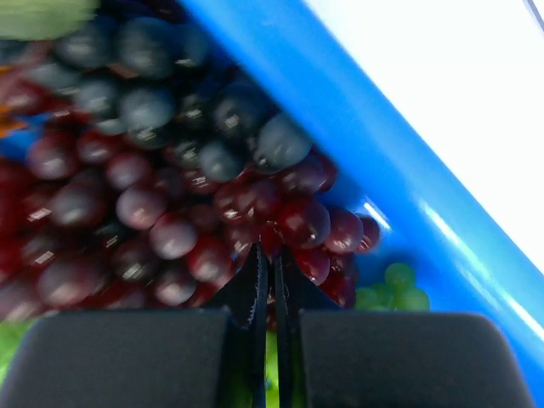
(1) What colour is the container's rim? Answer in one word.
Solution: Blue
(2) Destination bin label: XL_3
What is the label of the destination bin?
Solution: The destination bin's label is XL_3.
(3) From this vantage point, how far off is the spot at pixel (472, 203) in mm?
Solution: approx. 73mm
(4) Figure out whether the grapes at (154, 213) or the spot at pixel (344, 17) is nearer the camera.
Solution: the grapes at (154, 213)
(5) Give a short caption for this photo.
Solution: Gripper reaching into a bin of grapes
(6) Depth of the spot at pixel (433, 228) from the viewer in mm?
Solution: approx. 75mm
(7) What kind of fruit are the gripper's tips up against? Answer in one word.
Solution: Grapes
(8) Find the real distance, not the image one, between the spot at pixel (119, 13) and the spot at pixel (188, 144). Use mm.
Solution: approx. 50mm
